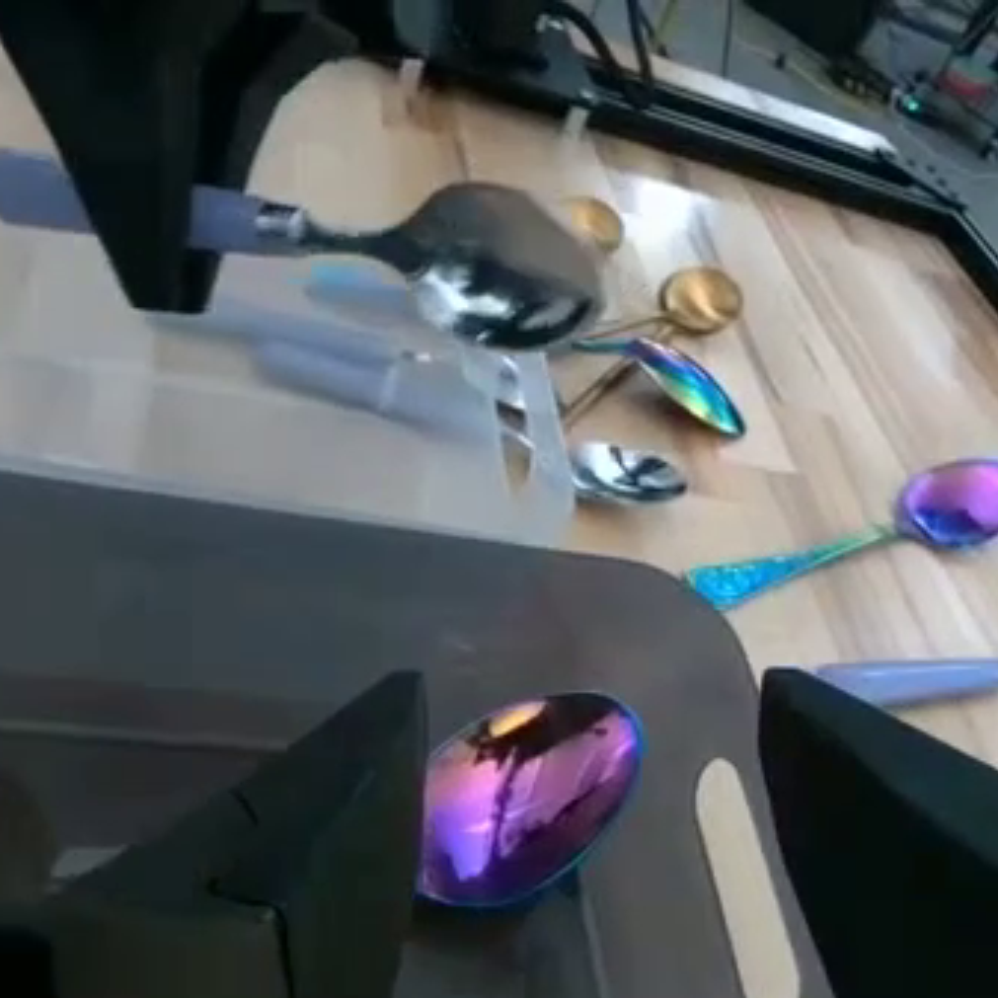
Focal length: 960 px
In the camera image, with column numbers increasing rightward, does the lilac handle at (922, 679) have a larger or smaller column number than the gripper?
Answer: Larger.
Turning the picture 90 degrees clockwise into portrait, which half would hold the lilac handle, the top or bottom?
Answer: Bottom.
